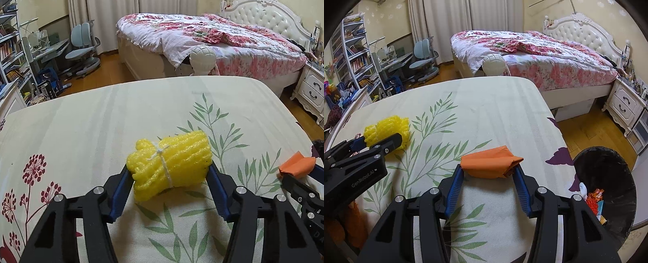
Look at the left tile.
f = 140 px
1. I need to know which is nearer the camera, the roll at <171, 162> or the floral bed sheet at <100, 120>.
the roll
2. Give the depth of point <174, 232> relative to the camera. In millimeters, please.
99 mm
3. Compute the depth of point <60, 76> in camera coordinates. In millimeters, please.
1800 mm
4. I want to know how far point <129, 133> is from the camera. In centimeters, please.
17.5 cm
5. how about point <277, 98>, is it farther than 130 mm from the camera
yep
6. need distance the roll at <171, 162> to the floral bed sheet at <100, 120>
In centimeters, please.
14.0 cm
